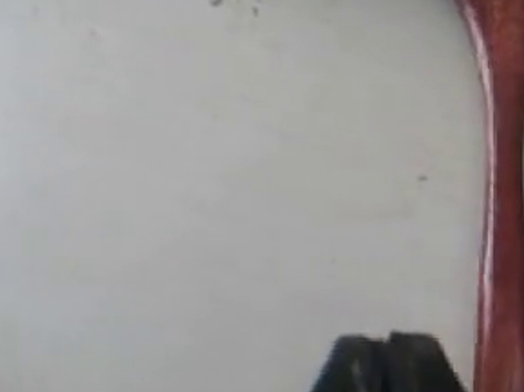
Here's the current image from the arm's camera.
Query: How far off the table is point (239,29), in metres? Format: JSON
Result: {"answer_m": 0.000}
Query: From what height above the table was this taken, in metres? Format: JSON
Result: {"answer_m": 0.178}
